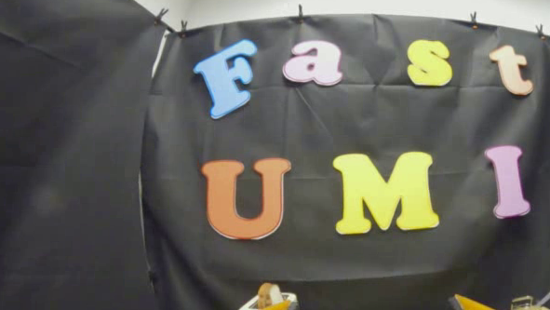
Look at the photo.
distance from camera to the point at (459, 267)?
A: 0.807 m B: 1.158 m C: 0.563 m D: 0.393 m
-> A: 0.807 m
The point at (211, 208) nearer to the lens than the point at (443, 248)?
A: Yes B: No
-> B: No
Nearer to camera: the point at (256, 65), or the point at (443, 182)?
A: the point at (256, 65) B: the point at (443, 182)
-> B: the point at (443, 182)
How far into the scene is the point at (182, 86), counting from the camera?
A: 2.259 m B: 0.705 m C: 1.262 m
-> C: 1.262 m
Distance of the point at (341, 69) from the lens?
A: 0.826 m B: 1.176 m
-> B: 1.176 m
